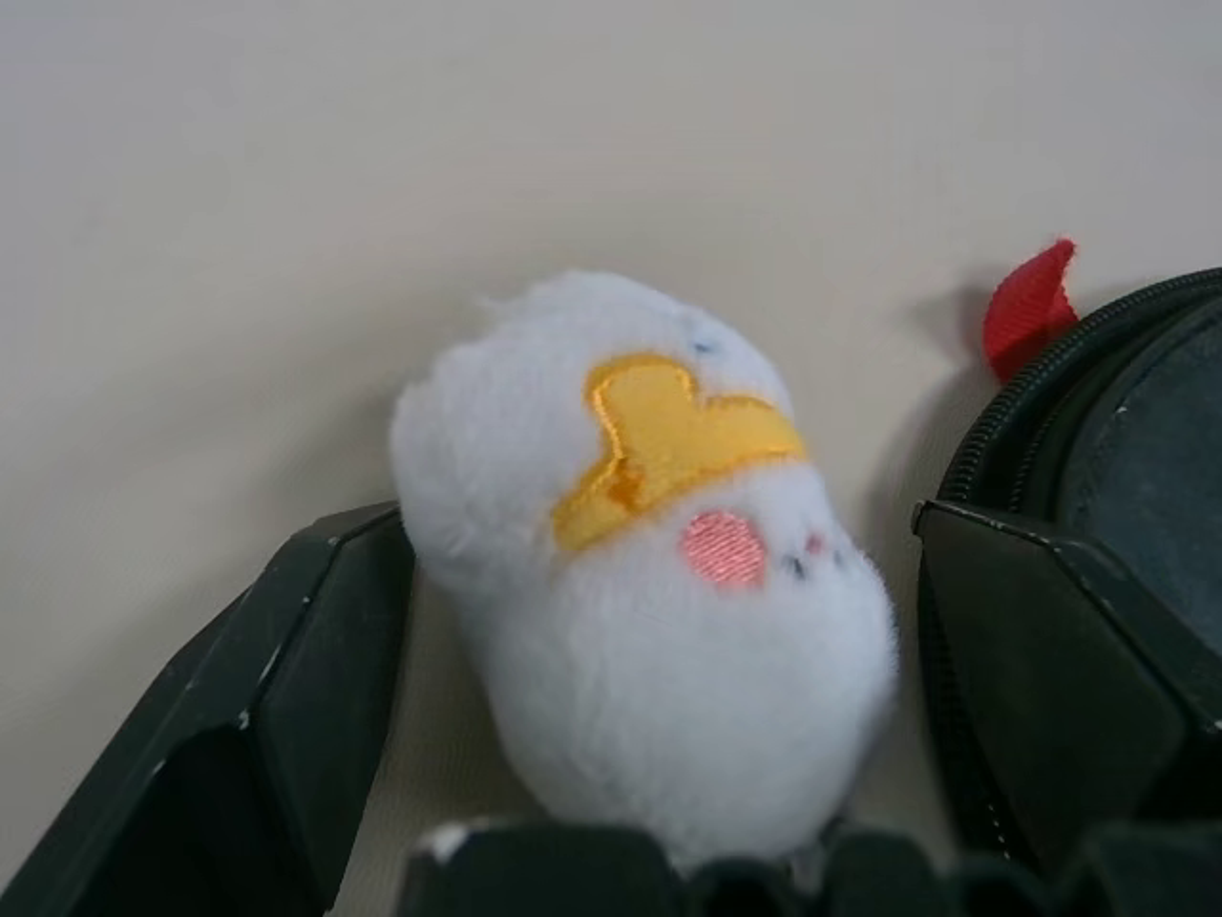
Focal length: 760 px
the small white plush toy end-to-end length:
6.8 centimetres
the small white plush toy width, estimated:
4.4 centimetres
